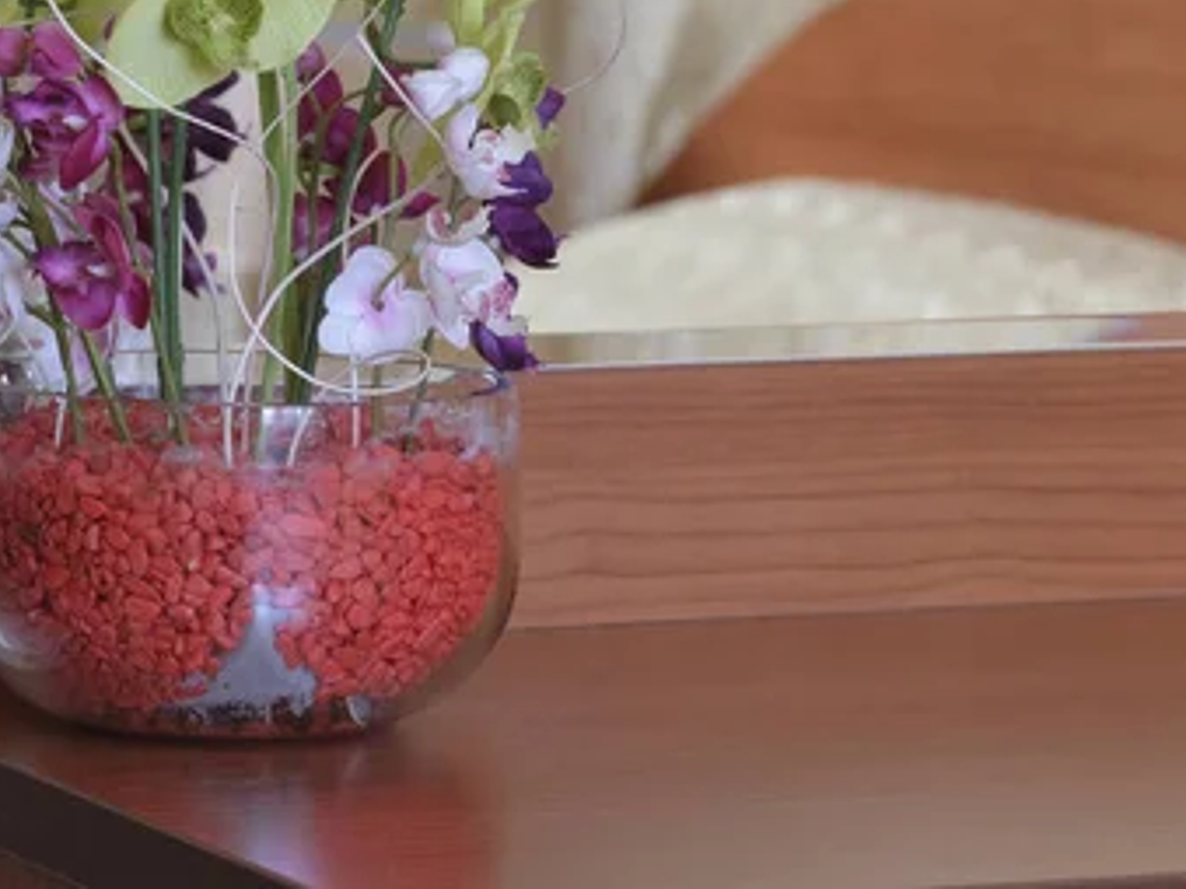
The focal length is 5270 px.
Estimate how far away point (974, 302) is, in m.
1.99
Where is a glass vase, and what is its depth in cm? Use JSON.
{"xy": [232, 547], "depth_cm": 164.2}
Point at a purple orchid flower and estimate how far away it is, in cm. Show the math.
Position in the image: (96, 271)
Endpoints: (82, 208), (106, 323)
Apparent size = √((106 − 82)² + (323 − 208)²) = 117 px
Actual size ≈ 3.7 cm
Distance = focal length × actual size ÷ apparent size = 5270 × 3.7 ÷ 117 = 166.7 cm
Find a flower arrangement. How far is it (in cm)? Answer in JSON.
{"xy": [117, 124], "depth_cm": 164.6}
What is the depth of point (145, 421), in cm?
168.1
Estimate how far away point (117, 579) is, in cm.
165.1
